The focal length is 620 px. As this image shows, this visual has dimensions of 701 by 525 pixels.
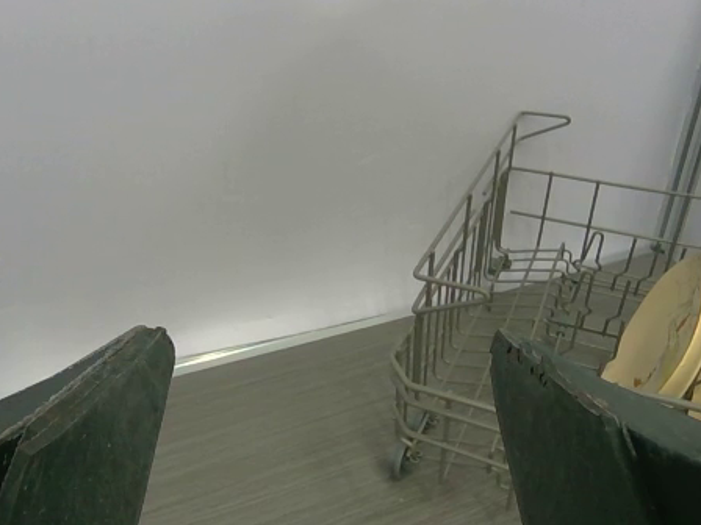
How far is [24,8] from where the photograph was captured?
540 mm

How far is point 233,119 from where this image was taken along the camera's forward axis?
65.9 centimetres

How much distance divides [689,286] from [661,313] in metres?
0.05

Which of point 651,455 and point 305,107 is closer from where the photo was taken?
point 651,455

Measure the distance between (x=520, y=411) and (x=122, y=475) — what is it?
7.9cm

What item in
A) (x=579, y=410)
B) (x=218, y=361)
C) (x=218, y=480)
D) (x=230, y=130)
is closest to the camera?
(x=579, y=410)

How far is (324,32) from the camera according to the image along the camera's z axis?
649 millimetres

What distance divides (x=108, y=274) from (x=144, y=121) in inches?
7.18

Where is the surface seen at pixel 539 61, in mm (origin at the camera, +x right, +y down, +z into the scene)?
(234, -249, 764)

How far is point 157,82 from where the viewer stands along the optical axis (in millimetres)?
612

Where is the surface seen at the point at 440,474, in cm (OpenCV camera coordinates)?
(8.8, 20.8, 59.9)

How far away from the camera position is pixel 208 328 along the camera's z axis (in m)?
0.78

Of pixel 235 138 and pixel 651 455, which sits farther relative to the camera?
pixel 235 138

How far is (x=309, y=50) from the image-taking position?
2.143ft

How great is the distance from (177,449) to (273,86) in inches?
15.66

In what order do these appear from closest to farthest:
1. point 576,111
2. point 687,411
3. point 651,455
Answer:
point 651,455, point 687,411, point 576,111

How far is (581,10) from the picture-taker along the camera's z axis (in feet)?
2.46

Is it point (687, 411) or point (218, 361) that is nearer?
point (687, 411)

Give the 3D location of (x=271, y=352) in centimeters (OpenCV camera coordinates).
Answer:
(-10.0, 11.4, 77.5)

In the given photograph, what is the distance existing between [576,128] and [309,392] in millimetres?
505

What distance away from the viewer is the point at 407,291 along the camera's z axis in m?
0.87

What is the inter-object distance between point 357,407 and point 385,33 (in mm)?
415

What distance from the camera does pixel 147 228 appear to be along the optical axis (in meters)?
0.68
